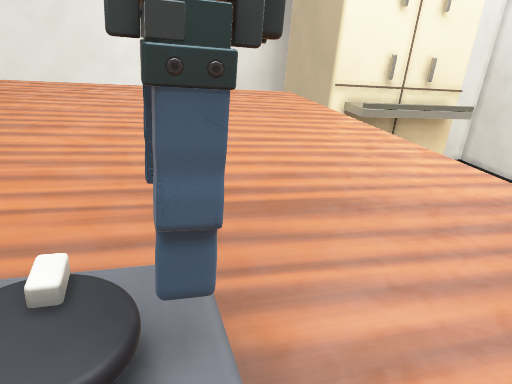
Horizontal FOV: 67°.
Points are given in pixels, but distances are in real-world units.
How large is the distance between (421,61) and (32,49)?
2.18m

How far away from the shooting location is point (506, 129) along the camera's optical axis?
3.10m

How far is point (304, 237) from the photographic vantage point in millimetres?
355

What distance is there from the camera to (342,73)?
1.85 meters

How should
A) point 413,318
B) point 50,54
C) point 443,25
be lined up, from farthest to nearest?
point 50,54, point 443,25, point 413,318

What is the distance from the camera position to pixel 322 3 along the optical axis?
6.310 feet

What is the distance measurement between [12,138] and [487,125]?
3.60 m

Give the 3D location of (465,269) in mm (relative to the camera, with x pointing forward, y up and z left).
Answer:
(325, -66, -177)

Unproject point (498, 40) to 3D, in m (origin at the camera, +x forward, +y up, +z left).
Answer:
(3.137, 1.239, -1.983)

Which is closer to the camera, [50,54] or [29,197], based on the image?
[29,197]

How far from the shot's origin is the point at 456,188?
1.698 ft

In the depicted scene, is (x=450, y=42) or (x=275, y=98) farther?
(x=450, y=42)

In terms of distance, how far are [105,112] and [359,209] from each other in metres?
0.58

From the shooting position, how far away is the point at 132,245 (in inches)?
12.51

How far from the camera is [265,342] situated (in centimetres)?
22.9

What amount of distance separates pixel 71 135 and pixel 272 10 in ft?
1.77

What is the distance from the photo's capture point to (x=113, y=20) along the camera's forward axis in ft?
0.35

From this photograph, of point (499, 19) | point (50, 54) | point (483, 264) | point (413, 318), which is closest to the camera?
point (413, 318)

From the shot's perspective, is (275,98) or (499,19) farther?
(499,19)

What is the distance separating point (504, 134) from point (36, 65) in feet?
11.29

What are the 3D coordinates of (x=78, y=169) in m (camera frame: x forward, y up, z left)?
(0.470, 0.028, 0.217)

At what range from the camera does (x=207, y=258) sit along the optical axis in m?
0.13

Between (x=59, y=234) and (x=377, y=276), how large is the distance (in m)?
0.27
